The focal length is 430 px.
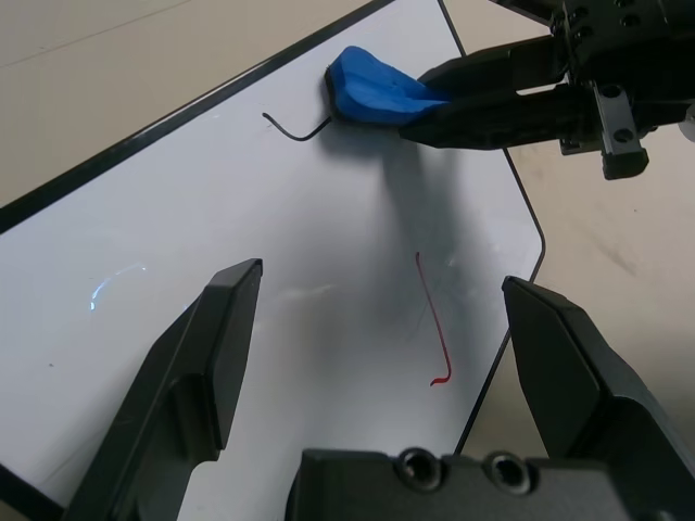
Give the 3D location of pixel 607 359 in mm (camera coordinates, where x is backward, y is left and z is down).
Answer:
(-86, -52, 19)

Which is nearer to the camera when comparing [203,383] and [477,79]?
[203,383]

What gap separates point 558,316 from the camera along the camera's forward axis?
98 mm

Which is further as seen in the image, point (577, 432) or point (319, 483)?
point (577, 432)

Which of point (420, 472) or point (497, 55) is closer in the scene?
point (420, 472)

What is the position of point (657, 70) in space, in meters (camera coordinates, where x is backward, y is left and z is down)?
(-0.152, -0.111, -0.069)

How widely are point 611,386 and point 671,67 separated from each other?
0.445ft

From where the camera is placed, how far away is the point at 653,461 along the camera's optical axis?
0.07m

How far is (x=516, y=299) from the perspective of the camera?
0.389ft

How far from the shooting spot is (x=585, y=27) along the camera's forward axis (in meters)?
0.16

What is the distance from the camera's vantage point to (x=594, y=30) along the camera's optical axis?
0.16m

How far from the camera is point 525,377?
0.11m

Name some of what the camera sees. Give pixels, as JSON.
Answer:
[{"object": "eraser", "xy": [374, 91]}, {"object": "short black squiggle", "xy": [300, 139]}]

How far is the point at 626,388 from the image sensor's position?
3.11 inches

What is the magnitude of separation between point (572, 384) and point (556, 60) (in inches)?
6.07

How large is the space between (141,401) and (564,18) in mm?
209

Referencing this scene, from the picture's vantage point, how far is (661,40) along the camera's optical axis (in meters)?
0.15

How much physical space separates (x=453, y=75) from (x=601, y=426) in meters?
0.18
